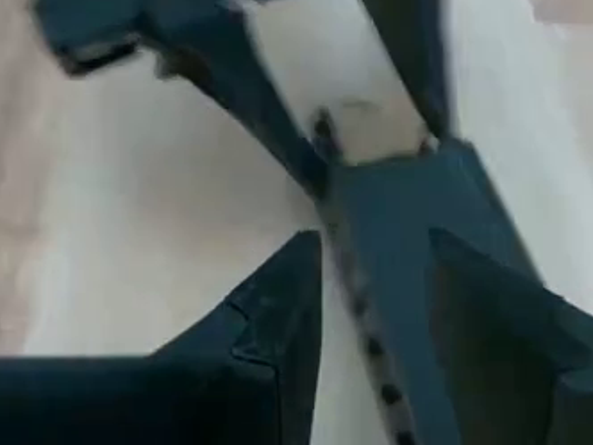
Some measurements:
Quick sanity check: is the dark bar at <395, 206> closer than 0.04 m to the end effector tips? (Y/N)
N
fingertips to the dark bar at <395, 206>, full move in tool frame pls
right 0.016 m / down 0.031 m / forward 0.080 m
